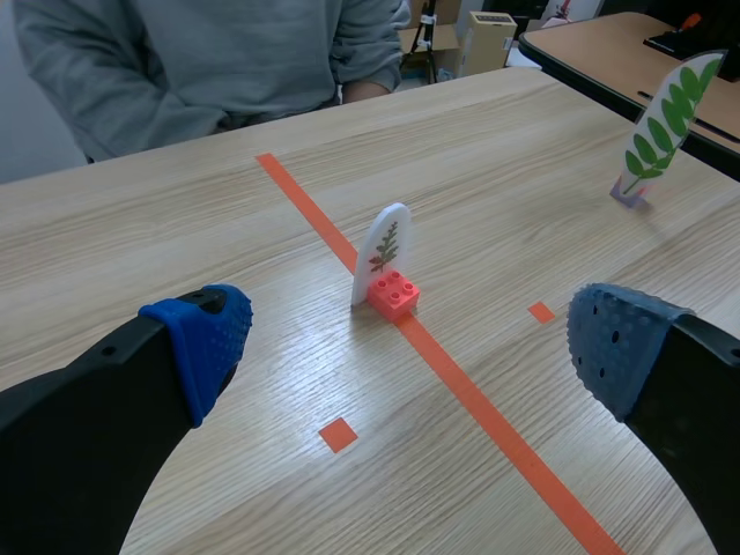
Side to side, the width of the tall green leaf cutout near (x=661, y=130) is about 48 mm.
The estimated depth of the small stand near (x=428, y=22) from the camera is 1712 mm.
